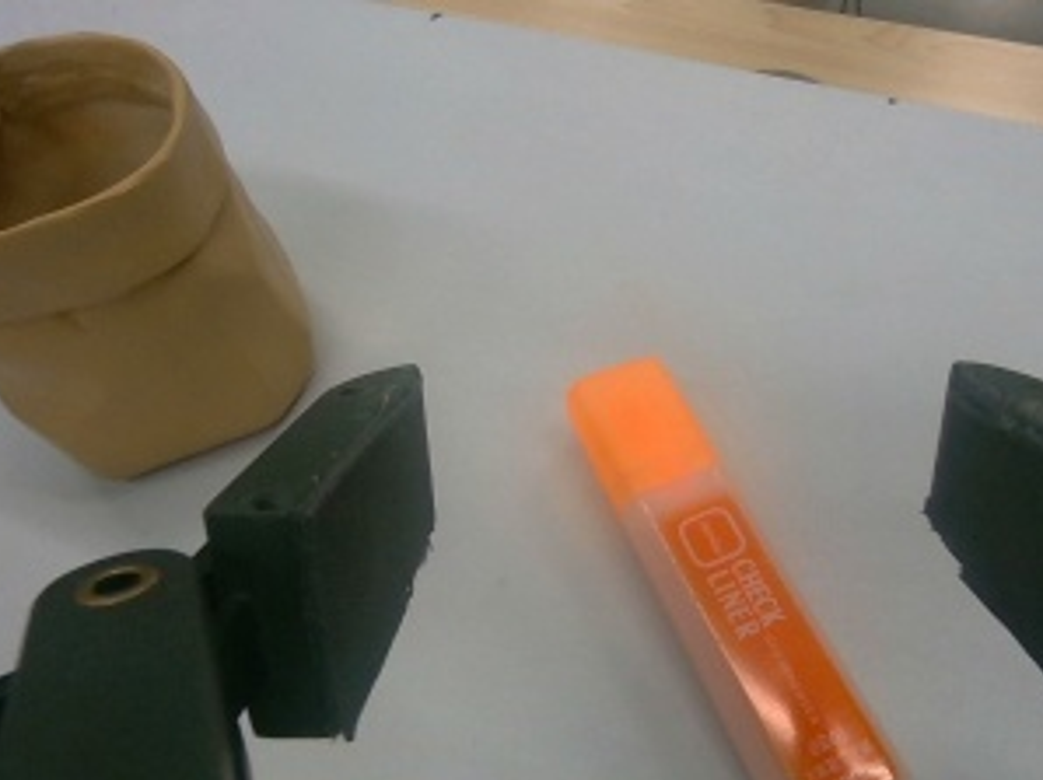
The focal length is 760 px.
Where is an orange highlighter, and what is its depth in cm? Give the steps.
Location: (729, 578)
Endpoints: (683, 635), (785, 582)
Apparent size = √((785 - 683)² + (635 - 582)²) = 115 px
Actual size ≈ 2.3 cm
Depth = focal length × actual size / apparent size = 760 × 2.3 / 115 = 15.2 cm
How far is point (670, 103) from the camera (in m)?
0.292
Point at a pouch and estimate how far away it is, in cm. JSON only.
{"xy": [103, 295], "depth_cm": 14.9}
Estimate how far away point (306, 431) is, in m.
0.086
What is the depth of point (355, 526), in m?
0.080
